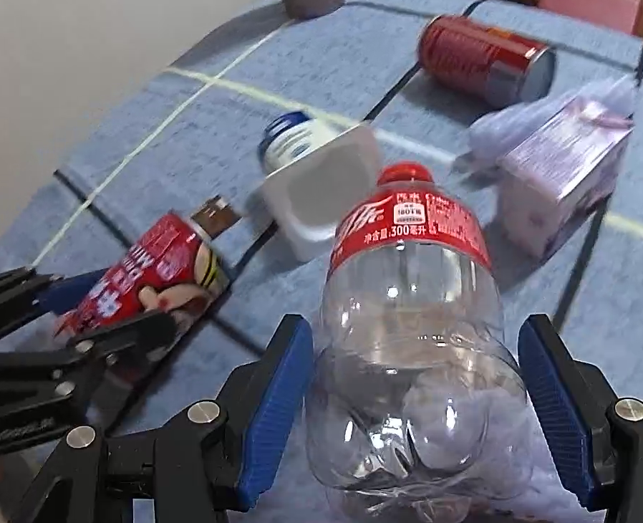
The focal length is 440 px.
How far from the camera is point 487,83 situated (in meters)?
0.236

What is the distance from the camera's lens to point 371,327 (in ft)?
0.318

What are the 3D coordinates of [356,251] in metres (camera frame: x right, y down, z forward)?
(0.009, -0.003, 0.114)

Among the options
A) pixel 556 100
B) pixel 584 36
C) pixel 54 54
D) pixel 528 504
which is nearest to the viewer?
pixel 528 504

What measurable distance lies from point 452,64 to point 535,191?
0.404 feet

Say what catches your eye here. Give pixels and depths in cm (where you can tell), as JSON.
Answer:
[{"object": "purple carton", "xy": [565, 171], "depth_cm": 16.5}, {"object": "empty clear Coca-Cola bottle", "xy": [414, 336]}]

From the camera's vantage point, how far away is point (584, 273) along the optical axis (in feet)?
0.620

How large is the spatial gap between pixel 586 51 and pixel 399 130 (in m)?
0.172

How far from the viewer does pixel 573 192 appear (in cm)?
16.4

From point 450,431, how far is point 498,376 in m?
0.017

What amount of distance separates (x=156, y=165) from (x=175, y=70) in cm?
13.9

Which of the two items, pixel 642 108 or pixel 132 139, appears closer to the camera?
pixel 642 108

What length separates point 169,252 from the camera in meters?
0.208

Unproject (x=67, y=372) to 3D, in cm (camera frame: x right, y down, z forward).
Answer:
(-10.2, 4.5, 14.9)

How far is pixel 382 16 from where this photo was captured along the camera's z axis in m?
0.358

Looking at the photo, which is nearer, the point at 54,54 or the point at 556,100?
the point at 556,100

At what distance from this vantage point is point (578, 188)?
16.5 cm

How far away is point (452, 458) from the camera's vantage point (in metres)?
0.083
